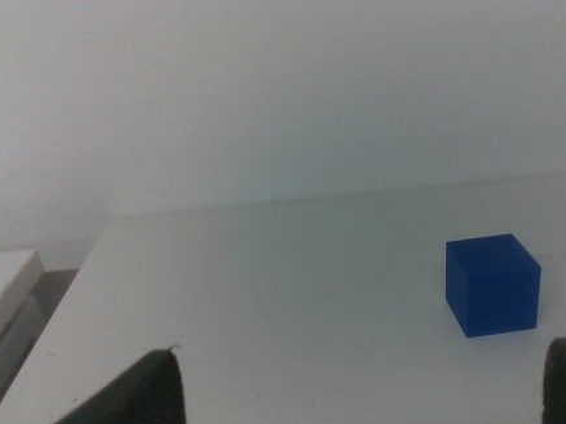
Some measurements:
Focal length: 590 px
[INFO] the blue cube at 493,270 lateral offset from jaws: Right by 9.5 centimeters
